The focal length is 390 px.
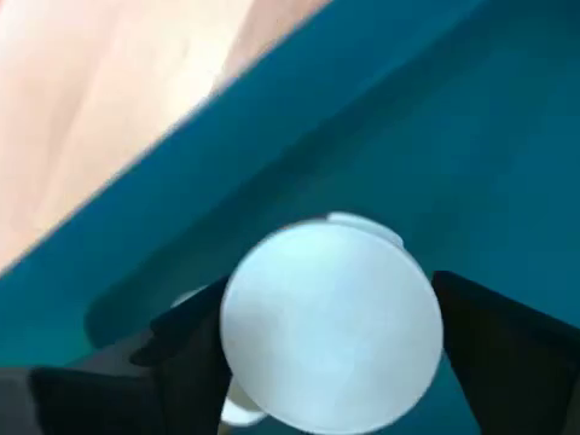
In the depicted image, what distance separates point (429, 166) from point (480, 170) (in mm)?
18

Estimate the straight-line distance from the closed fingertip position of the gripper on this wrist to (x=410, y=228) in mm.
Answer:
51

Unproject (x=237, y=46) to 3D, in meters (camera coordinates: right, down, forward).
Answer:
(-0.019, -0.064, 0.147)

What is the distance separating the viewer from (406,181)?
0.467 ft

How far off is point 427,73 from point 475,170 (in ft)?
0.128

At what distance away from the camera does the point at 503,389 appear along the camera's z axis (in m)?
0.073

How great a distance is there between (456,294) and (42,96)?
0.551 feet

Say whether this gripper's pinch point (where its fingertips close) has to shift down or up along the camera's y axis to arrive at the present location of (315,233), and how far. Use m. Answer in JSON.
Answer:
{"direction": "up", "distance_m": 0.017}

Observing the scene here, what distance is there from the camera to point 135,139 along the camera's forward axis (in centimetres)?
15.7

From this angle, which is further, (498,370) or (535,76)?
(535,76)

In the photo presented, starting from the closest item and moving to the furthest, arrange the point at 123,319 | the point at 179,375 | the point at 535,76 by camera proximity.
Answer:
the point at 179,375 < the point at 535,76 < the point at 123,319

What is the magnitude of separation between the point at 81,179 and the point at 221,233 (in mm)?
63

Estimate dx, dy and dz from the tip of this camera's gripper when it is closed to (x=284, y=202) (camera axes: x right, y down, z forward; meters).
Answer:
(-0.015, -0.026, 0.040)

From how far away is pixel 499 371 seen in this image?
0.074m

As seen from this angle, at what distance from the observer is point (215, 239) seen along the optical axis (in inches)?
6.08

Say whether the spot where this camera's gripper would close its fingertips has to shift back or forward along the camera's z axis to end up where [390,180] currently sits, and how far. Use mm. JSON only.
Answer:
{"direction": "forward", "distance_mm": 34}

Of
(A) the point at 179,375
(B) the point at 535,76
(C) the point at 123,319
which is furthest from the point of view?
(C) the point at 123,319

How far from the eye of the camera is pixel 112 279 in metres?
0.150

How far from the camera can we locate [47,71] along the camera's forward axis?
157 mm

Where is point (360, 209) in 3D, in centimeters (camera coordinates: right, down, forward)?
(2.6, -0.3, 14.6)

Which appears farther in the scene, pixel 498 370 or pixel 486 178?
pixel 486 178

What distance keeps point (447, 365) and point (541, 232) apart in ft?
0.200

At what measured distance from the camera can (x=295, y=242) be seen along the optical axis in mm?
78

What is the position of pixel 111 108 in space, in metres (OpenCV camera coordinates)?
(-0.070, -0.043, 0.156)

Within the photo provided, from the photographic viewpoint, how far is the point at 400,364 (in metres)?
0.078

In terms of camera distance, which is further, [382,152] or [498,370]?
[382,152]

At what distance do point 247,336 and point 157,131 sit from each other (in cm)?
10.4
